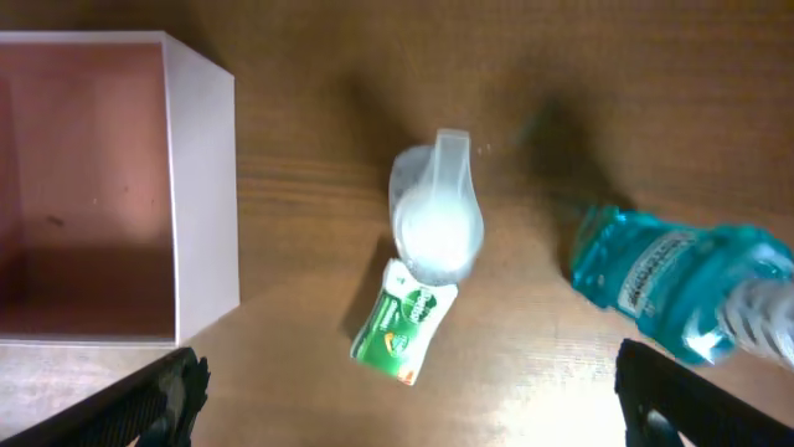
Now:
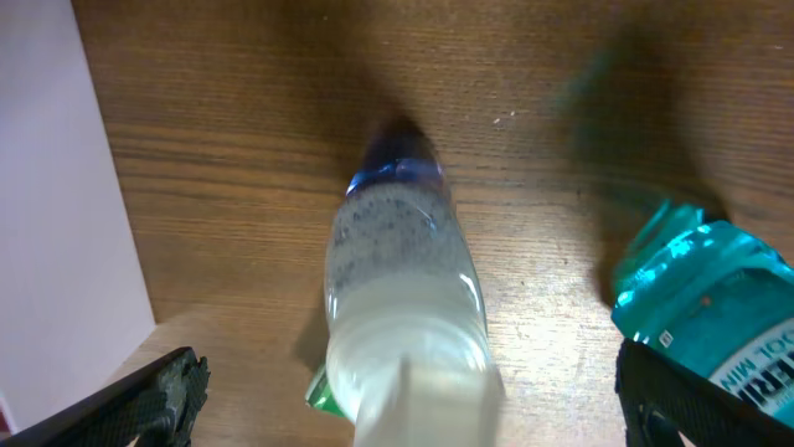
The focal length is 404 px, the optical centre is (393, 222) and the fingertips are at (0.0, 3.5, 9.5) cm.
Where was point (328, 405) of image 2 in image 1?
[368, 356]
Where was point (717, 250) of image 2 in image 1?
[626, 225]
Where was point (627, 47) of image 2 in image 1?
[552, 110]
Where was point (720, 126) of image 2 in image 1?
[618, 154]
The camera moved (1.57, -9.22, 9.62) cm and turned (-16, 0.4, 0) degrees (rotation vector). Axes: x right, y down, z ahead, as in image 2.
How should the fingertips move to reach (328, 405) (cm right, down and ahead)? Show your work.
Match in image 1: (368, 356)
Lens distortion: small
Corrected for the turn = (368, 356) rotated by (16, -0.4, 0) degrees = (366, 239)
Disparity in y = 239 - 405 = -166 px
Pixels from centre = 239 - 222 = 17 px
Depth = (focal length * move down - pixels from centre * move ahead) / disparity = (404 * (-9.22) - 17 * 9.62) / (-166) = (-3724.88 - 163.54) / (-166) = -3888.42 / (-166) = 23.4 cm
Right of the camera = (x - centre x) * depth / focal length = (328 - 393) * 23.4 / 404 = -3.8 cm
Down from the camera = (y - centre y) * depth / focal length = (405 - 222) * 23.4 / 404 = 10.6 cm
Offset = (right, down, depth) - fingertips = (-3.8, 10.6, 23.4) - (0.0, 3.5, 9.5) = (-3.8, 7.1, 13.9) cm
Between the fingers? no
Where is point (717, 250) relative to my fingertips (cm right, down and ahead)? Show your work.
Match in image 1: (626, 225)
Lens distortion: small
Corrected for the turn = (626, 225) rotated by (16, -0.4, 0) degrees = (631, 110)
Disparity in y = 110 - 250 = -140 px
Pixels from centre = 110 - 222 = -112 px
Depth = (focal length * move down - pixels from centre * move ahead) / disparity = (404 * (-9.22) - (-112) * 9.62) / (-140) = (-3724.88 - (-1077.44)) / (-140) = -2647.44 / (-140) = 18.9 cm
Right of the camera ≈ 15.4 cm
Down from the camera ≈ 1.3 cm
Offset = (right, down, depth) - fingertips = (15.4, 1.3, 18.9) - (0.0, 3.5, 9.5) = (15.4, -2.2, 9.4) cm
Between the fingers? no
